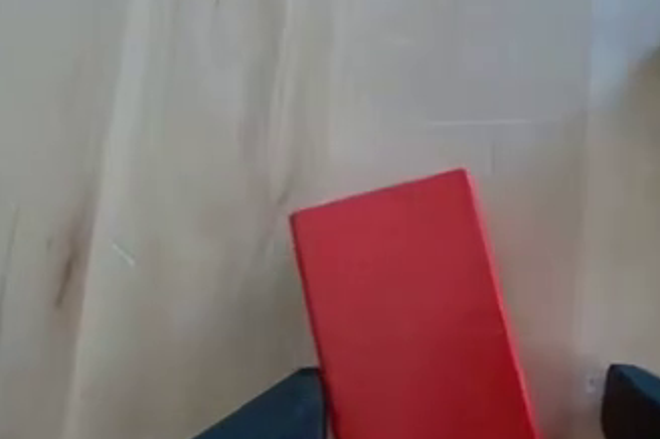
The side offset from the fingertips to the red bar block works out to 9 millimeters to the left.
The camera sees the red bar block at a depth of 98 millimeters.
